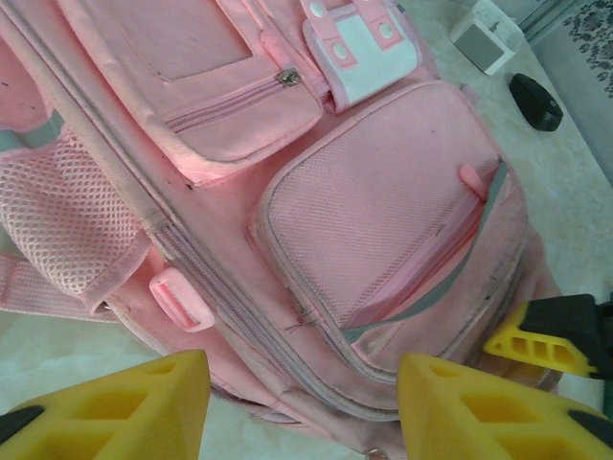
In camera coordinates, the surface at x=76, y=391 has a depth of 7 cm.
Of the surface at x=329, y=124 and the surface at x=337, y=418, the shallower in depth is the surface at x=337, y=418.
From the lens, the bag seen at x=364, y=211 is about 23 cm away.
